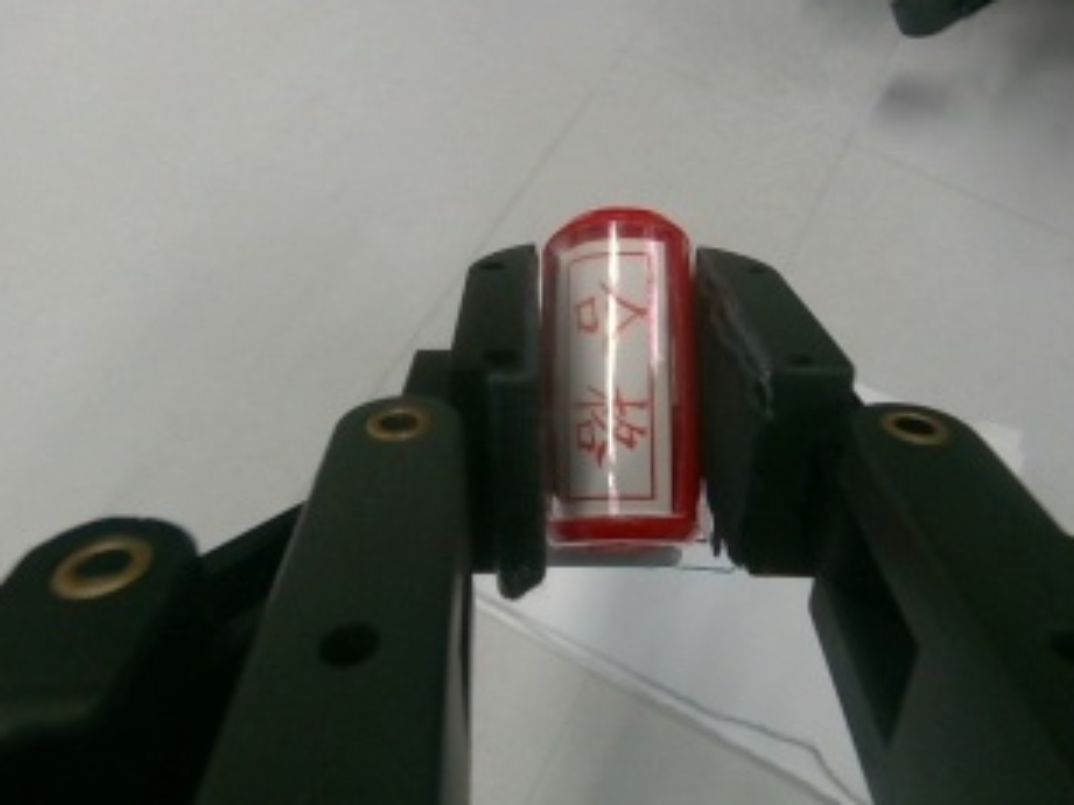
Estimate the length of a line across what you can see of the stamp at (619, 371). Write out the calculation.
Real size ≈ 4.7 cm
Opposite edges: (614, 208), (626, 544)
Size in pixels = √((626 - 614)² + (544 - 208)²) = 336 px
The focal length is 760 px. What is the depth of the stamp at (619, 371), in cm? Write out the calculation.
Depth = focal length × real size / size in pixels = 760 × 4.7 / 336 = 10.6 cm
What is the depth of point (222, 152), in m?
0.265
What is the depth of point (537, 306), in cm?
10.0
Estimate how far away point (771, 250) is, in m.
0.255
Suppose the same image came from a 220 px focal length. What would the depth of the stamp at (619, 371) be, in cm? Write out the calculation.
Depth = focal length × real size / size in pixels = 220 × 4.7 / 336 = 3.1 cm
